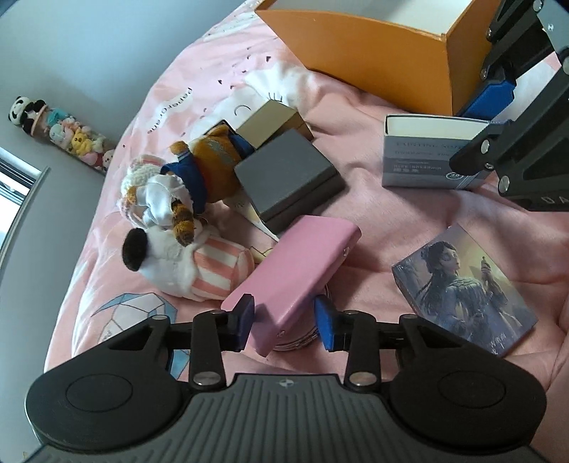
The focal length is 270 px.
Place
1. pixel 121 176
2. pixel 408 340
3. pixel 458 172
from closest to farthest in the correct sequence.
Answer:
pixel 408 340 → pixel 458 172 → pixel 121 176

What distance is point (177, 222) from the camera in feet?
0.616

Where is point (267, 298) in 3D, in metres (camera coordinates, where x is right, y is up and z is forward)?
(-0.011, -0.037, 0.160)

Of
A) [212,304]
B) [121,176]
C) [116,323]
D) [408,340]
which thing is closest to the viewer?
[408,340]

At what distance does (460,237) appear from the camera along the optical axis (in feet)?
0.466

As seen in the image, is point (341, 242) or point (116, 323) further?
point (116, 323)

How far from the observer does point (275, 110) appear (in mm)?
265

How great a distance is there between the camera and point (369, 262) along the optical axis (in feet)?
0.610

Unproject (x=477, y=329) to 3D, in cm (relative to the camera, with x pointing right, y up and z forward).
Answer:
(10.0, -4.8, 10.6)

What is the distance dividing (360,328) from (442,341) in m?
0.030

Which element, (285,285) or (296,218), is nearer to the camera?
(285,285)

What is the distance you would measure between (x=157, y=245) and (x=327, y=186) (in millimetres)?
148

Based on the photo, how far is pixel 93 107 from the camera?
146.7cm

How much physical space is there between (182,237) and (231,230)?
86 mm

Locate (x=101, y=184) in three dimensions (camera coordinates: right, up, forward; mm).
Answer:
(-1452, 423, 1698)

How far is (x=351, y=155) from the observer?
0.699ft

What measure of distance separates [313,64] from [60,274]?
5.014ft

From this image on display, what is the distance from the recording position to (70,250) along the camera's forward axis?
1176 mm

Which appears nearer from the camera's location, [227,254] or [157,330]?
[157,330]

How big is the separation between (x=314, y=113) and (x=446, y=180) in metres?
0.168

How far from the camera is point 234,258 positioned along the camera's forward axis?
21.5cm

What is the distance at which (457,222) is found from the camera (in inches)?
6.16

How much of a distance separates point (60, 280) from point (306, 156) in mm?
1497
